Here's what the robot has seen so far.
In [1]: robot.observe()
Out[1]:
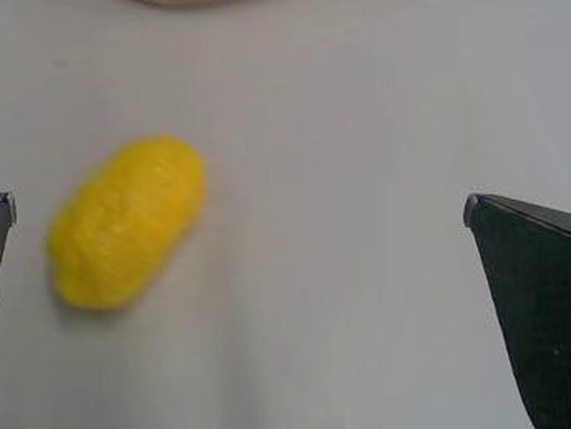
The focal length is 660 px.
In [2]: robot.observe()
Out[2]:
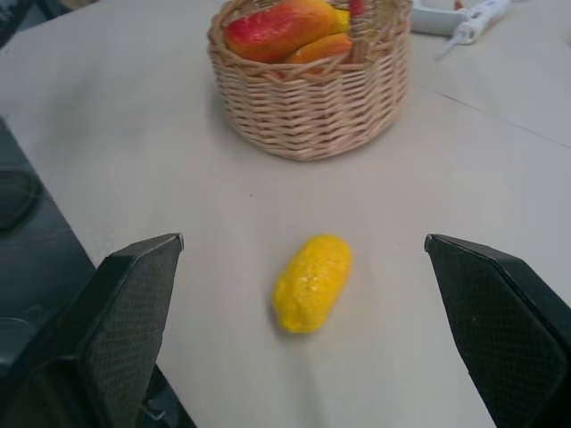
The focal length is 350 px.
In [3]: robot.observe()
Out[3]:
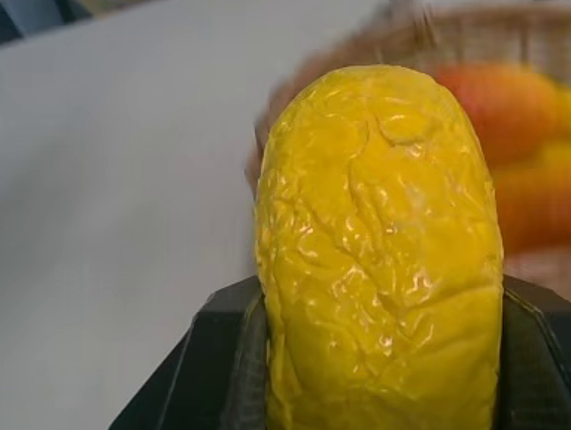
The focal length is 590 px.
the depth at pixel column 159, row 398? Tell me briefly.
Somewhere near 6.5 centimetres.

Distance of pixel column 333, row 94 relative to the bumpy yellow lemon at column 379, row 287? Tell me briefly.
Just about 3.4 centimetres.

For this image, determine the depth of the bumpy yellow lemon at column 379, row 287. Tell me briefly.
Looks like 7.5 centimetres.

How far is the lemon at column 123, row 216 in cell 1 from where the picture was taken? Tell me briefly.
Depth: 23.3 centimetres.

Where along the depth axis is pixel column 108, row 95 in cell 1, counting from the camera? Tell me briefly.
About 31.3 centimetres.

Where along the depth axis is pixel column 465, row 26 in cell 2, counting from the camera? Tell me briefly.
Its depth is about 44.0 centimetres.

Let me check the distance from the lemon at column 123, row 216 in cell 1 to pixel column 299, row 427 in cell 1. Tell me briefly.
roughly 9.6 centimetres

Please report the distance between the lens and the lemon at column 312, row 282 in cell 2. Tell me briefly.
23.1 centimetres or so.

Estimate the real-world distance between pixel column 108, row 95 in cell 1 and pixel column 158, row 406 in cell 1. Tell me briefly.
Approximately 15.3 centimetres.

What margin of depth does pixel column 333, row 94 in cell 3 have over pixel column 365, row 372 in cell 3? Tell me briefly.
About 2.1 centimetres.

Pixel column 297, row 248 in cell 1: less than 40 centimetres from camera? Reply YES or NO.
YES

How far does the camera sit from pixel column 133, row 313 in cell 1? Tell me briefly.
About 25.6 centimetres from the camera.

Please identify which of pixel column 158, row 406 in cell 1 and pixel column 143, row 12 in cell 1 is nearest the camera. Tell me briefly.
That would be pixel column 158, row 406 in cell 1.

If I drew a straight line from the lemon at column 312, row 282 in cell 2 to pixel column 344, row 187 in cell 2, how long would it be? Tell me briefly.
They're about 12.8 centimetres apart.

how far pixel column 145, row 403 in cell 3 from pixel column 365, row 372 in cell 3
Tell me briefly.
My estimate is 2.6 centimetres.

